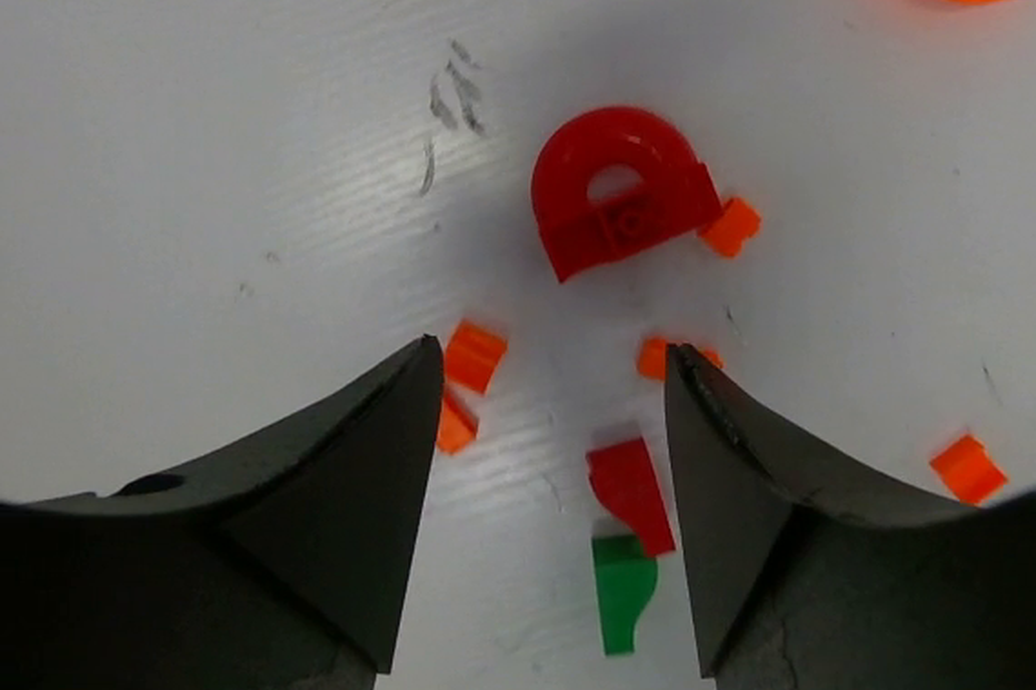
Please compute the straight-line distance between the red brick seen at (631, 489) and the green brick seen at (622, 594).
Roughly 3.5 centimetres
Please tell me the depth of the green brick seen at (622, 594) as seen from the camera.
Roughly 21.6 centimetres
Check whether the width of the green brick seen at (622, 594) is under 4 centimetres. Return a boolean.
True
Looking at the picture, what's the actual width of the red brick seen at (631, 489)?
Roughly 1.7 centimetres
Checking: how far is the red brick seen at (631, 489) from my camera right now?
Roughly 20.9 centimetres
